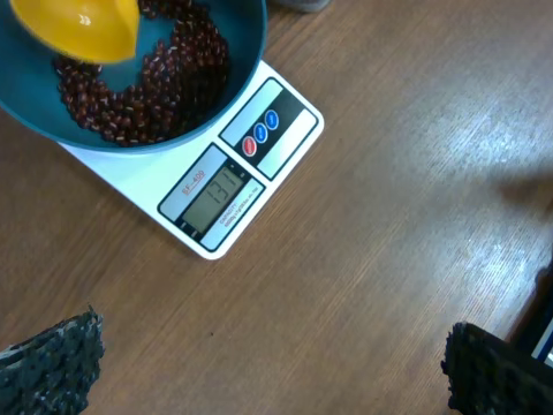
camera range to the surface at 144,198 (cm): 28.0
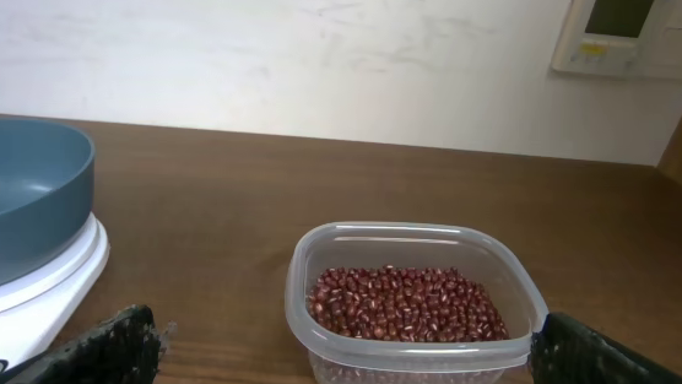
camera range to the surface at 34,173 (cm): 35.4
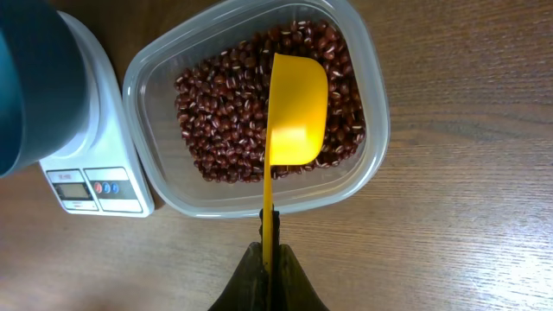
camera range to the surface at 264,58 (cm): 20.7
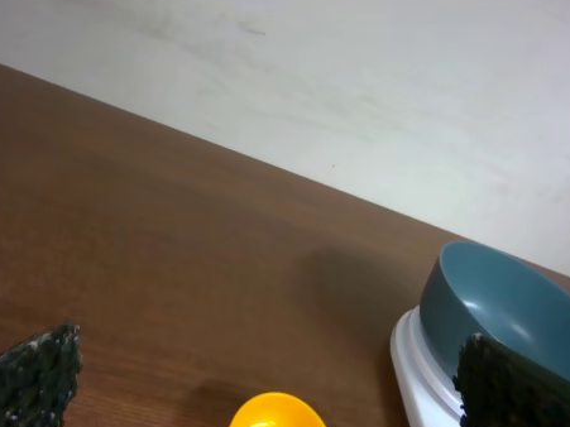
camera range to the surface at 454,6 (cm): 52.4
